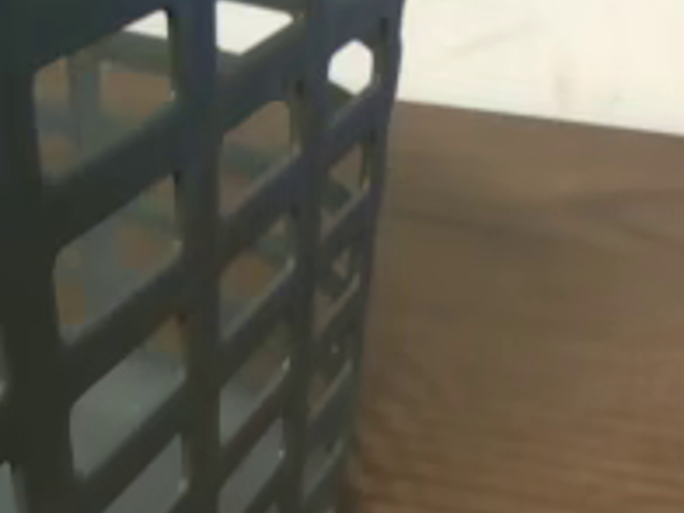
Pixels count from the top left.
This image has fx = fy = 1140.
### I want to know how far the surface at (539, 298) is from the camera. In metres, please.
Approx. 0.455 metres

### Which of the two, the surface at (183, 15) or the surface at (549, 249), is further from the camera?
The surface at (549, 249)

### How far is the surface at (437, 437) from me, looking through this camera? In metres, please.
Approx. 0.381 metres

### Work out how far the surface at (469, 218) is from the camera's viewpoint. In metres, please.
Approx. 0.515 metres

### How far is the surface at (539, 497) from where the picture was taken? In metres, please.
Approx. 0.353 metres

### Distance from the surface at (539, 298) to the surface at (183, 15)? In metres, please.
Approx. 0.317 metres

